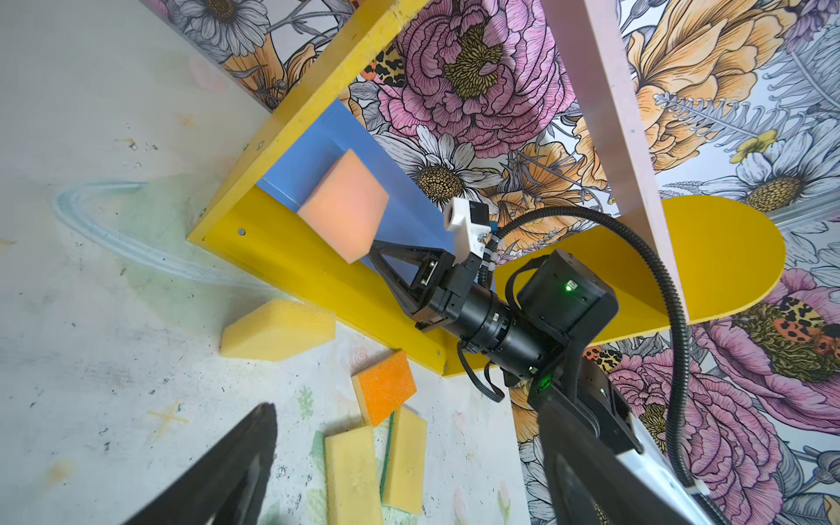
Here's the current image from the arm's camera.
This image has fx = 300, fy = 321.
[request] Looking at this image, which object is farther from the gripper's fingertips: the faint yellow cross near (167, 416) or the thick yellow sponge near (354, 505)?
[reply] The thick yellow sponge
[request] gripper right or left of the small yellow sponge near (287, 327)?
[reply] Right
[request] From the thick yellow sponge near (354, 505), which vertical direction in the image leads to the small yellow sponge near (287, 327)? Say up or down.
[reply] Up
